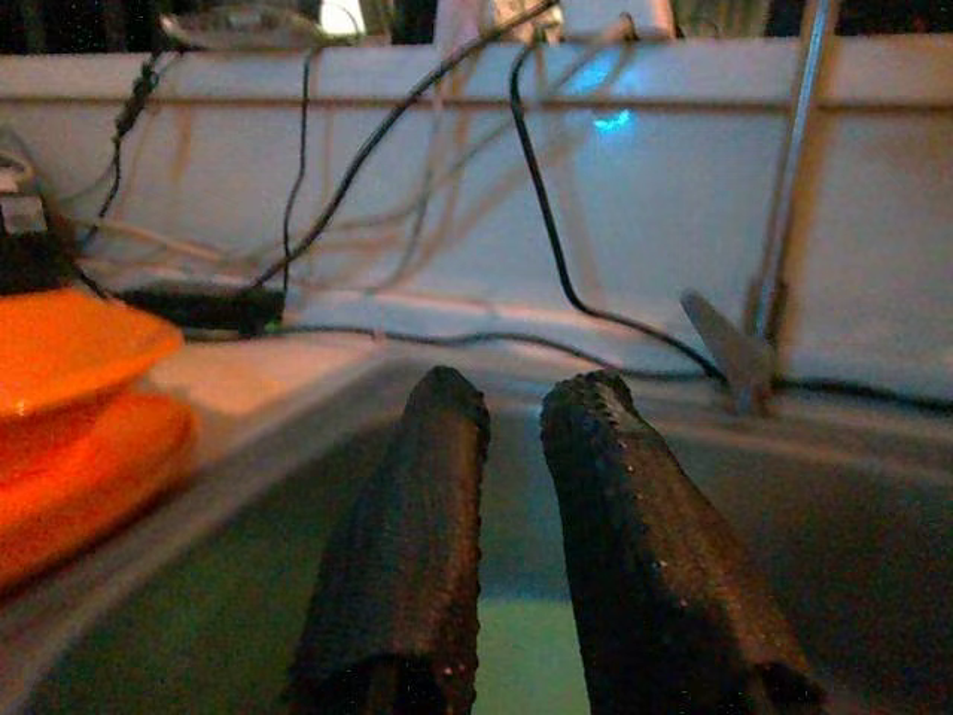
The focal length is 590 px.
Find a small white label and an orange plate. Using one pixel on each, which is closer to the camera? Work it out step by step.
Small white label: at (21, 212), depth ≈ 58.4 cm
Orange plate: at (134, 453), depth ≈ 28.1 cm
Depths: 28.1 < 58.4
Closer: orange plate
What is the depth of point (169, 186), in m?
0.589
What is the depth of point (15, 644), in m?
0.184
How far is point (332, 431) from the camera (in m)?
0.355
